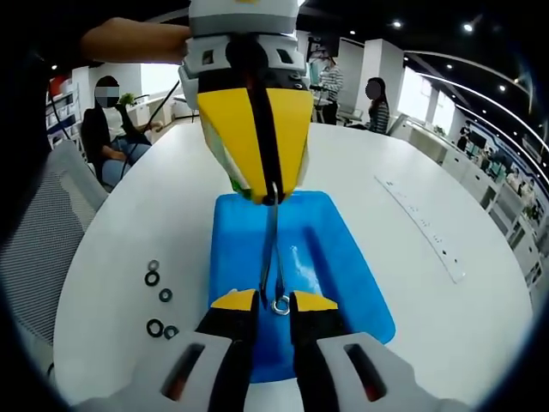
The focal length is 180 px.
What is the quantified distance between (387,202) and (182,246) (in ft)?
1.127

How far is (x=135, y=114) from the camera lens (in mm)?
2040

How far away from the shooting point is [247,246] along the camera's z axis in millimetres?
199

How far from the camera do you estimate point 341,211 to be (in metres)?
0.264

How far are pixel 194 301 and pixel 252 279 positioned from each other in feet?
0.206

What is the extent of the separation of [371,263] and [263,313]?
0.462 feet

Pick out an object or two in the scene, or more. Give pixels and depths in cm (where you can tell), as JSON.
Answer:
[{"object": "small washer", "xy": [280, 305], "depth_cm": 14.8}, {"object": "thin metal tweezers", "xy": [272, 241]}]

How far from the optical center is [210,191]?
0.904ft

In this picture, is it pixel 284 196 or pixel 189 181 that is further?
pixel 189 181

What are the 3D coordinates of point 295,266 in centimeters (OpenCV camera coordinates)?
(2.1, 6.0, 18.4)

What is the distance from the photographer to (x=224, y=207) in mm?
180

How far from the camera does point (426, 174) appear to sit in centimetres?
45.4

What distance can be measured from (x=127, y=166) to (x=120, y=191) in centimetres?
83.6

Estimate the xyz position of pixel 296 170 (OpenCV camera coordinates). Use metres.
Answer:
(0.007, -0.013, 0.061)

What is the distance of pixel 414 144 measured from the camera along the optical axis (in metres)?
2.115

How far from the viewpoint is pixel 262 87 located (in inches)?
2.66

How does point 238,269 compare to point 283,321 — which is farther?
point 238,269
